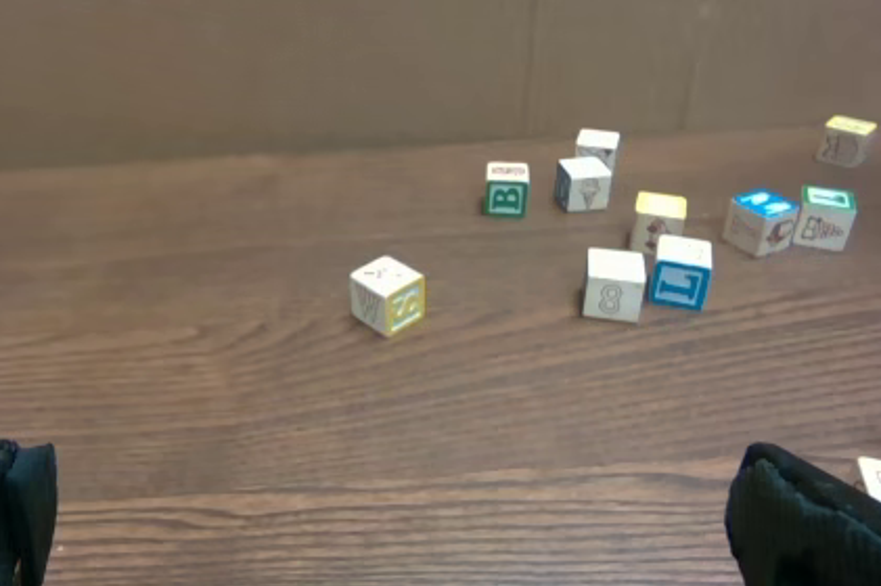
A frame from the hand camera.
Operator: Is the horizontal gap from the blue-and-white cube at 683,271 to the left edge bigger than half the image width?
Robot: yes
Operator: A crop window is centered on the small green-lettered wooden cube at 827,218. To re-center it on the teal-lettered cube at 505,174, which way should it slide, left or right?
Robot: left
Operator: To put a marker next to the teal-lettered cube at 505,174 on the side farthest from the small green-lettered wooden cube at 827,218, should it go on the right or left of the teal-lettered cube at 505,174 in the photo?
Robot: left
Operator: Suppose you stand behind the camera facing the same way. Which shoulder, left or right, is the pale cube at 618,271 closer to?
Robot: right
